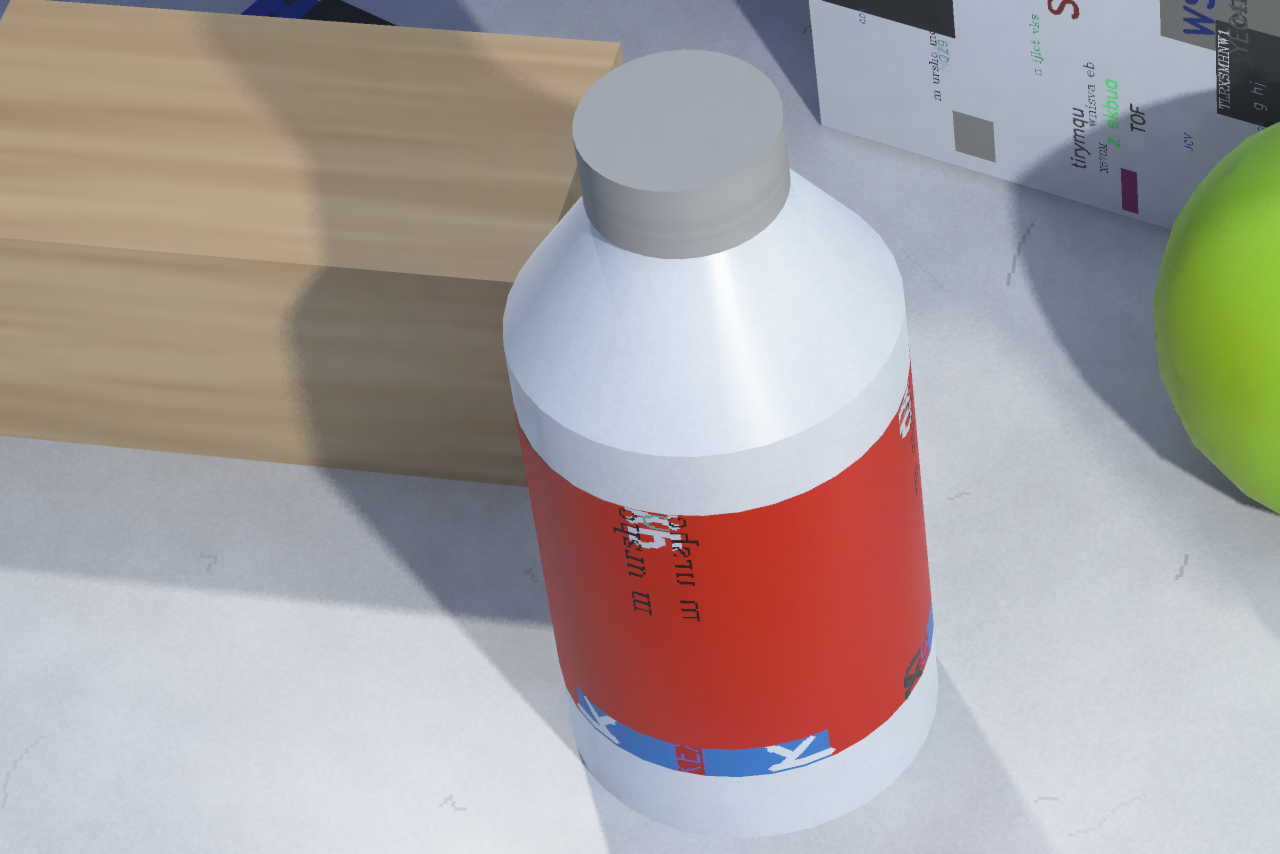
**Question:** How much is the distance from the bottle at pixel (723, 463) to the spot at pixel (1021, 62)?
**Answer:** 16.1 centimetres

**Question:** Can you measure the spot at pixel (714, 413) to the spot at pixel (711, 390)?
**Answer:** 0.3 centimetres

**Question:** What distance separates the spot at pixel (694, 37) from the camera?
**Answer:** 83.9 centimetres

